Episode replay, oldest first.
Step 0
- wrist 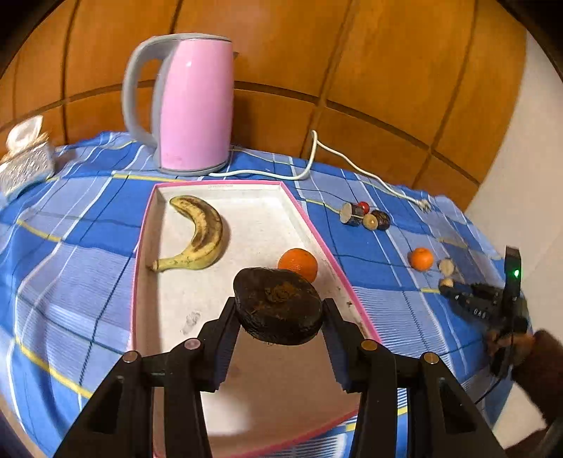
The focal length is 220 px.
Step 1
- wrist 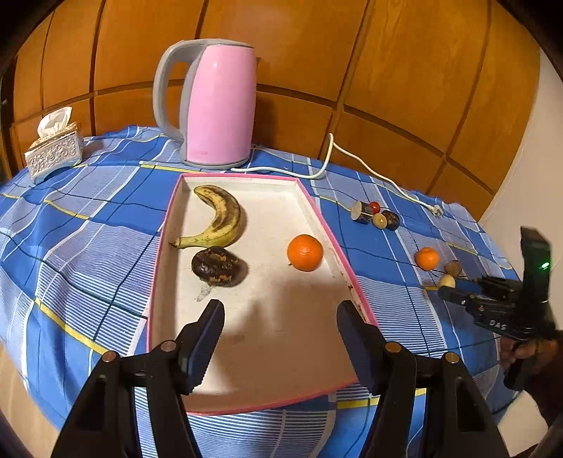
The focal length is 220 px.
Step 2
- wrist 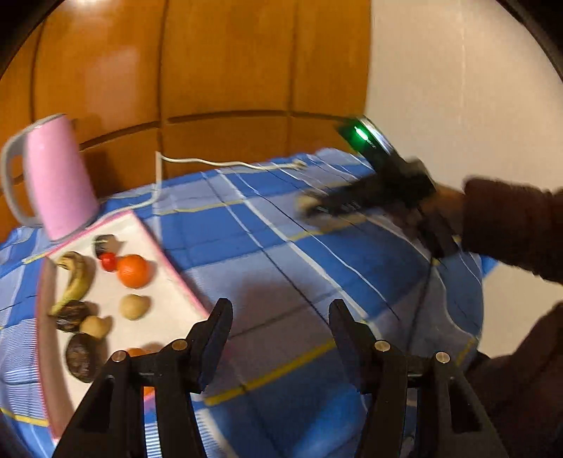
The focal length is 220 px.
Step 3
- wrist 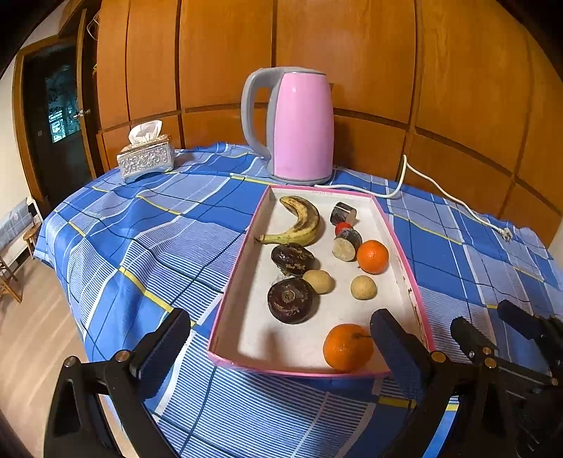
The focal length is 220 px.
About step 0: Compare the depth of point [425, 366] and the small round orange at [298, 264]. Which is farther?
the small round orange at [298, 264]
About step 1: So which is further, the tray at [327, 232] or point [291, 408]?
the tray at [327, 232]
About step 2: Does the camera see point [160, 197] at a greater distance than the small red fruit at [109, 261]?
yes
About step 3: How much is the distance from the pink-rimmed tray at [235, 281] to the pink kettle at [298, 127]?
306 mm
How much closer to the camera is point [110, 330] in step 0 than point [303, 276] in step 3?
83 mm
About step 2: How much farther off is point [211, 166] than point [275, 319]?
360 mm
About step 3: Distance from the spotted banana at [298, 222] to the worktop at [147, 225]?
241 mm
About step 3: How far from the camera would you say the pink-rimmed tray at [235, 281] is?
209 mm
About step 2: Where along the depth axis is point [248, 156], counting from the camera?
612 mm
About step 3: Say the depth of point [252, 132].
372 mm
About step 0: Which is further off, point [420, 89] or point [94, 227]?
point [420, 89]
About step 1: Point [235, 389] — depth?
138 mm
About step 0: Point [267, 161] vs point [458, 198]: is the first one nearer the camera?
yes
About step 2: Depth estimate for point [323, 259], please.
275 mm
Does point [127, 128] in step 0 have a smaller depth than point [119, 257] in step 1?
no
